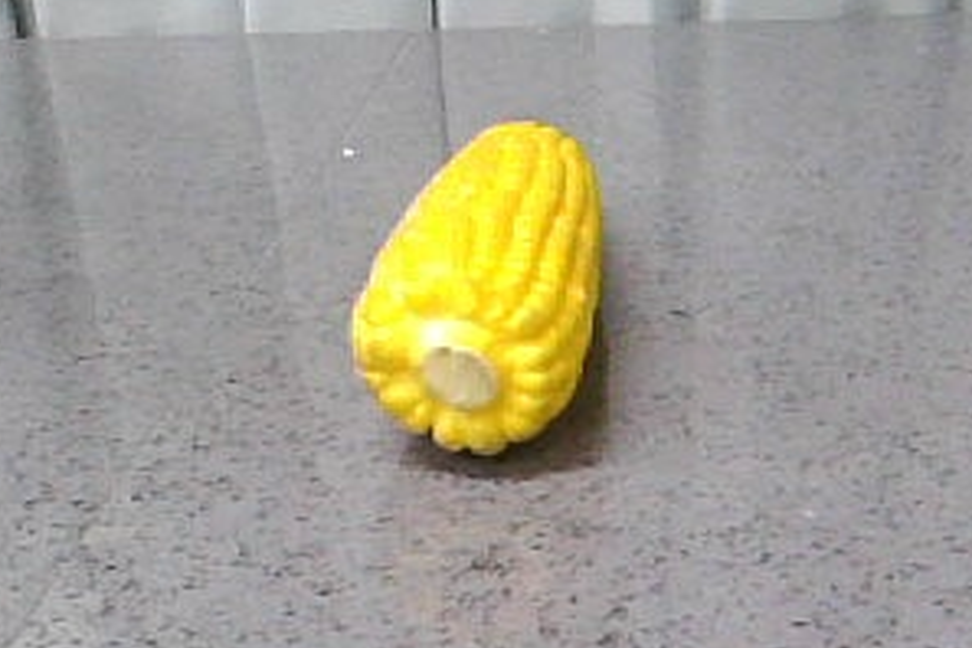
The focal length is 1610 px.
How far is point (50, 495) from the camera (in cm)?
35.2
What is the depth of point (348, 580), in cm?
31.4
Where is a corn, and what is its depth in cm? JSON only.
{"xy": [479, 306], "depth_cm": 33.5}
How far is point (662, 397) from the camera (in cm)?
38.4
